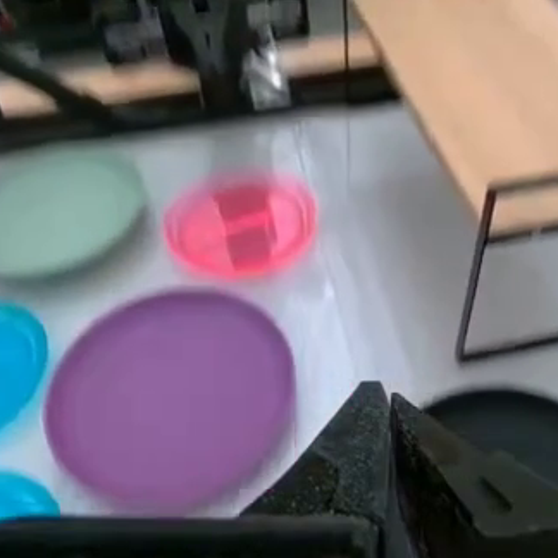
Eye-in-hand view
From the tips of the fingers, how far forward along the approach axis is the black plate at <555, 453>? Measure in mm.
Approximately 245 millimetres.
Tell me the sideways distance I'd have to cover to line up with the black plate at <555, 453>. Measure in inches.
Right 6.2 inches.
